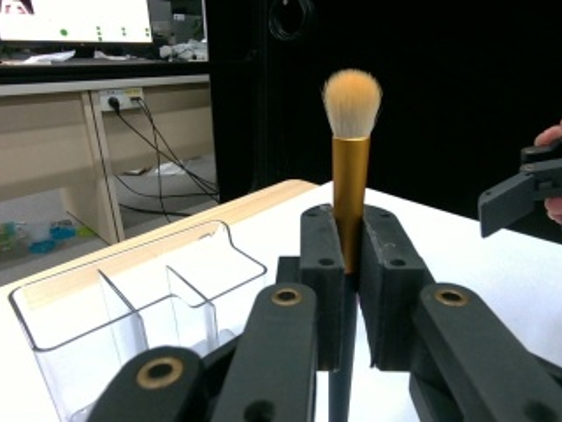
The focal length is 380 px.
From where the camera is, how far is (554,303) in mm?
347

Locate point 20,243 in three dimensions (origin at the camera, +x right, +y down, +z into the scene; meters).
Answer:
(-1.136, 0.142, 1.765)

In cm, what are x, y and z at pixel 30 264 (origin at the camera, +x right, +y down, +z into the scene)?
(-103.2, 22.2, 166.7)

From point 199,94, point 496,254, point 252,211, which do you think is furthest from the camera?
point 199,94

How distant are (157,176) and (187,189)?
0.900 feet

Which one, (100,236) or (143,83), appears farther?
(100,236)

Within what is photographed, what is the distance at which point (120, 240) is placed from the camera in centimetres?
174.5

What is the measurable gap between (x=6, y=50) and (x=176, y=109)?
64.2cm

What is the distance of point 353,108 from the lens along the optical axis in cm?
8.8

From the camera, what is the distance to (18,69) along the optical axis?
2.990ft

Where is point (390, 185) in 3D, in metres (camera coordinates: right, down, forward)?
(0.367, -0.085, 1.243)

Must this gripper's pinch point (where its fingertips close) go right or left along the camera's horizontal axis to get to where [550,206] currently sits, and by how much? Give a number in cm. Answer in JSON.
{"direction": "right", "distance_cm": 13.7}

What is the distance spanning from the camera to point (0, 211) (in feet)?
6.595

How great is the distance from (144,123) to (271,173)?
1.871 feet

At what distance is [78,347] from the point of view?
0.178 meters

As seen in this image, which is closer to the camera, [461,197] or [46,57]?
[461,197]

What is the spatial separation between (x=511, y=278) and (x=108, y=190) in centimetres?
158.2

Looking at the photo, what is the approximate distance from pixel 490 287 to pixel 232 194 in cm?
129.0

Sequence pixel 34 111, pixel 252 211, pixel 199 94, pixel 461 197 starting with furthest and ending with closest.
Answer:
1. pixel 199 94
2. pixel 34 111
3. pixel 461 197
4. pixel 252 211

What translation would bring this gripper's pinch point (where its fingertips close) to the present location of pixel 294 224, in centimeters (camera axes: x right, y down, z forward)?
(-0.2, 0.9, 38.3)

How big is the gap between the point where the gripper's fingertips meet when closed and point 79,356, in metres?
0.142

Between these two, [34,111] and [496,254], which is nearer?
[496,254]

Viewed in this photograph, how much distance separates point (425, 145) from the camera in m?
1.116

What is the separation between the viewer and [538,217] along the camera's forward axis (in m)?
0.934

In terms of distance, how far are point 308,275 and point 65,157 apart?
5.354 ft

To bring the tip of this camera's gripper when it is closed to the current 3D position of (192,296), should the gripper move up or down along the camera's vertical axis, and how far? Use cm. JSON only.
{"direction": "down", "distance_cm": 4.5}

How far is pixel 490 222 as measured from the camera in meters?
0.202
